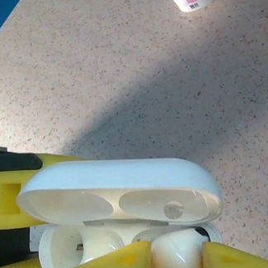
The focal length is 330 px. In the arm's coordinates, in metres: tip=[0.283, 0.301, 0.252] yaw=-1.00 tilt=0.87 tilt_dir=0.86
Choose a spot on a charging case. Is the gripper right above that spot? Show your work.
Charging case: at (84, 247)
Going straight down, the gripper lands at: (177, 259)
Gap right in the image ≈ -0.031 m
Gap up in the image ≈ 0.003 m
Image right, in the arm's axes = (cos(yaw), sin(yaw)) = (cos(-1.00), sin(-1.00)) = (0.540, -0.841)
Image up, in the arm's axes = (-sin(yaw), cos(yaw)) = (0.841, 0.540)
Move = gap right × image right + gap up × image up = -0.031 × (0.540, -0.841) + 0.003 × (0.841, 0.540) = (-0.014, 0.028) m
New position = tip + move = (0.283, 0.301) + (-0.014, 0.028) = (0.269, 0.329) m
Length of the move = √((-0.014)² + 0.028²) = 0.031 m
Lined up (within 0.02 m)? 0.031 ≥ 0.02, so no
